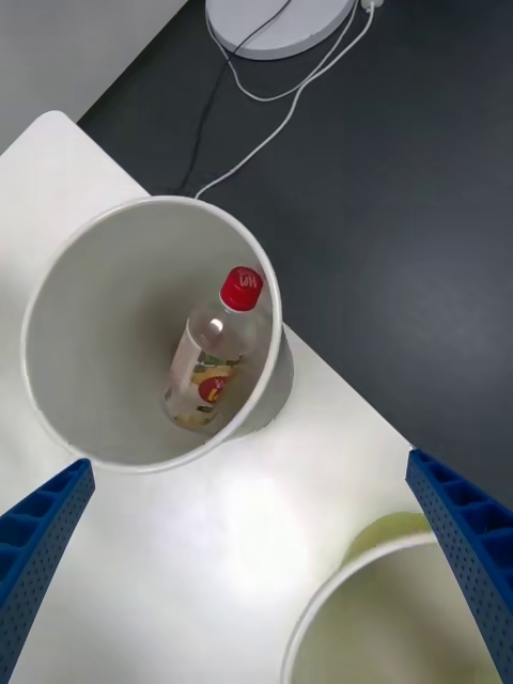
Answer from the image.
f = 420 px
1. Give an estimate of the distance between the surface at x=460, y=450 and the surface at x=172, y=425.
37 inches.
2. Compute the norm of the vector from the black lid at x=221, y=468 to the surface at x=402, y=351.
Black lid not found.
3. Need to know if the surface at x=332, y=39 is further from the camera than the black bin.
Not in the image.
4. Find a green bin. Give the pixel, then the depth in inches.
x=386, y=609, 17 inches
5. Can you see a bottle?
Yes.
6. Which is nearer to the camera, would you say: the surface at x=425, y=636 or the surface at x=67, y=611?
The surface at x=425, y=636.
